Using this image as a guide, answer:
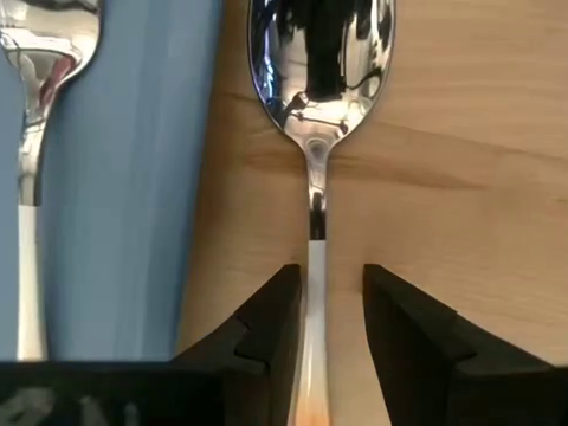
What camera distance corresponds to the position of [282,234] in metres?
0.11

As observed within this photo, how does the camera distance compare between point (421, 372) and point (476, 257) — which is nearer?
point (421, 372)

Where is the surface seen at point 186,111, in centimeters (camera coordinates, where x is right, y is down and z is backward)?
(-2.6, -2.7, -10.4)

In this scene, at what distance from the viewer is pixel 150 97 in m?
0.10

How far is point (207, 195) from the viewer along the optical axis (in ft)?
0.36

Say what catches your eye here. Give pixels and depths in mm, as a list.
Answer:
- spoon (321, 71): 97 mm

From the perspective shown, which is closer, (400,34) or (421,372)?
(421,372)

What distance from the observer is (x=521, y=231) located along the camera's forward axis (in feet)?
0.36

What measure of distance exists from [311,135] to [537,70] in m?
0.07

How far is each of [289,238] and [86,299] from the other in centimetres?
6.0

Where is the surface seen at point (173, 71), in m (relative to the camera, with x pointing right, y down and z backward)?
(-0.029, -0.037, -0.101)

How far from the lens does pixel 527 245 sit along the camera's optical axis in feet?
0.36

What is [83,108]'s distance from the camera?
103mm

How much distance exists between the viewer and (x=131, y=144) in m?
0.10

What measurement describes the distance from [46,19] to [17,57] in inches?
0.47

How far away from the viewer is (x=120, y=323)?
111 millimetres

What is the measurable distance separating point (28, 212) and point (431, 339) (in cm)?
10.2
